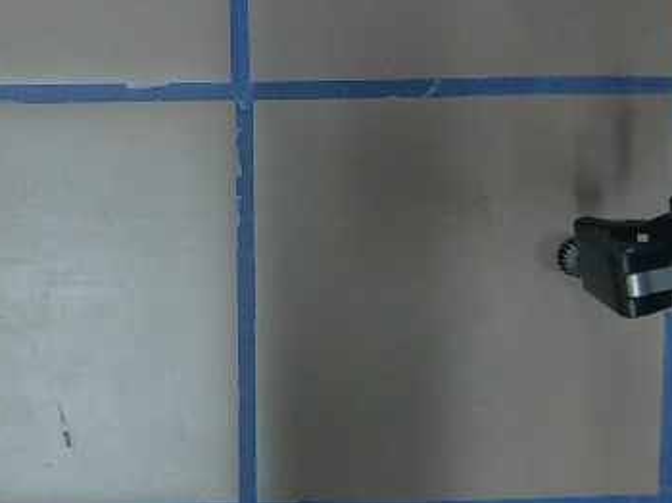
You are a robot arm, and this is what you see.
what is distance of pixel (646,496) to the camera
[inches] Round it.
~21 in
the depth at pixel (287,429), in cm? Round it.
~51 cm
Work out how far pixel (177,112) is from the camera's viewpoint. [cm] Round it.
~48 cm
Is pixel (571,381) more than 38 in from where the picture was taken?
no
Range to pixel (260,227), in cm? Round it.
~49 cm
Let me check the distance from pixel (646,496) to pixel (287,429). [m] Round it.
~0.21 m
